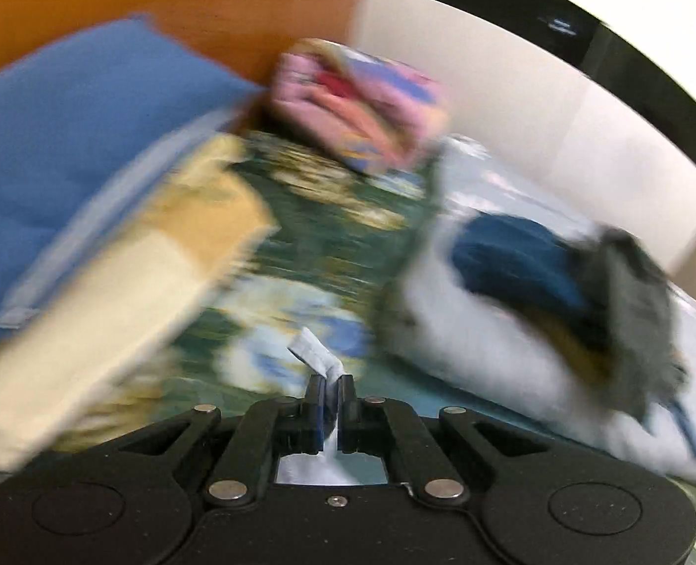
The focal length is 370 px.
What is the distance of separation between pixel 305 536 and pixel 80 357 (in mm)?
252

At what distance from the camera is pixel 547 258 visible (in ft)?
1.65

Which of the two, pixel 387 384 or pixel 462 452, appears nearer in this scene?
pixel 462 452

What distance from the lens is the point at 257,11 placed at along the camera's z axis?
1.931ft

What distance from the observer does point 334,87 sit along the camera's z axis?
798 mm

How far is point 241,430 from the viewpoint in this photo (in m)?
0.08

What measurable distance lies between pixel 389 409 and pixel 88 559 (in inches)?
3.25

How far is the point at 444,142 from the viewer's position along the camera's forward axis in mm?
1137

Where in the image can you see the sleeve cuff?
(315, 352)

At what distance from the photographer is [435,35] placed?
130.8cm

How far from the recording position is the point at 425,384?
449 millimetres

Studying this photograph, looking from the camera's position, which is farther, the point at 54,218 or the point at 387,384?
the point at 387,384

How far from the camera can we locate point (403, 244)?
67.6 cm

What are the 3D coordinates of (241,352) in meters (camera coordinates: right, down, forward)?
(-0.120, 0.079, 0.400)

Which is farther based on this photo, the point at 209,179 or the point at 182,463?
the point at 209,179

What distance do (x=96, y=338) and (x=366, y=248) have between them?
464 millimetres

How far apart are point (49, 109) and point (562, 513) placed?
34.4 cm

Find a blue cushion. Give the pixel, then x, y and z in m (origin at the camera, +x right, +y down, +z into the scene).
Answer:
[51,141], at (-0.212, -0.104, 0.187)

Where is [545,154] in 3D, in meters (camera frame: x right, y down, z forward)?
(0.907, -0.593, 1.450)
